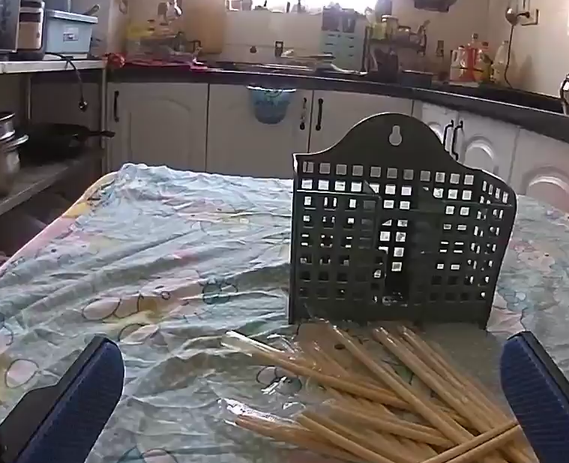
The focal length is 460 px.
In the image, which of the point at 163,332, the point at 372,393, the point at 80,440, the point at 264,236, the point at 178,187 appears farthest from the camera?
the point at 178,187

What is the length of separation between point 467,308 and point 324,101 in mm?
1517

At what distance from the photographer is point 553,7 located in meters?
1.556

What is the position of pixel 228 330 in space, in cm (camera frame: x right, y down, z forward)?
(-4.2, 7.3, 33.4)

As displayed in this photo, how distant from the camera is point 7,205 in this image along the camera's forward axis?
3.391 feet

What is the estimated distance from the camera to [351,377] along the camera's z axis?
292mm

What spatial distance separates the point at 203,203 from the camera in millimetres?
628

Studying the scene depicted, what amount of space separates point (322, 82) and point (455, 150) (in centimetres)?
61.7

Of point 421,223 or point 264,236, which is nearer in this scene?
point 421,223

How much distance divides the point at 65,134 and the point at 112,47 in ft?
2.188

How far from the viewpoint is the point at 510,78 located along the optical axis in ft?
6.173

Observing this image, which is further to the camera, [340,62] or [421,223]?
[340,62]

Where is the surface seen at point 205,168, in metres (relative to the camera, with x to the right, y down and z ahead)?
(-0.322, -0.253, 1.842)

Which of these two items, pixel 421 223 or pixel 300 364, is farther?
pixel 421 223

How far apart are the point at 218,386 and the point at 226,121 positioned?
1602 mm

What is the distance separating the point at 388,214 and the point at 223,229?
0.827 ft

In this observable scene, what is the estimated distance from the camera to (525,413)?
0.091 m

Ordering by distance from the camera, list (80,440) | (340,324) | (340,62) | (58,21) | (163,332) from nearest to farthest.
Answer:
(80,440)
(163,332)
(340,324)
(58,21)
(340,62)

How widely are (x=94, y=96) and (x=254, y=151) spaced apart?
68.8cm

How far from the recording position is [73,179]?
166.9 centimetres

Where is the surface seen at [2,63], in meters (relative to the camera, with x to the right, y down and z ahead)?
(-0.686, -0.397, 0.912)

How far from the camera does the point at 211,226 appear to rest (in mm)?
546

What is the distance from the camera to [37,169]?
1.331 m
